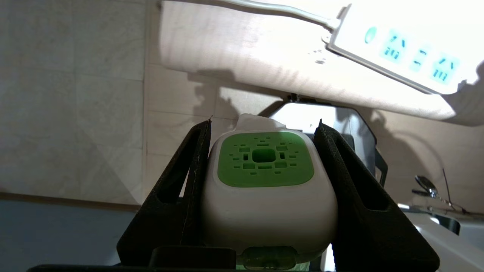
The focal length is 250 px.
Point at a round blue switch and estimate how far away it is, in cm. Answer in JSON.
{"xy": [372, 31], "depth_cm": 30.5}
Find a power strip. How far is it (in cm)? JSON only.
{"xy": [419, 47], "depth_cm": 31.3}
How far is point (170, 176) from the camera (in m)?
0.09
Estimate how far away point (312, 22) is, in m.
0.31
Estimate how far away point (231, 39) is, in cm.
31.5
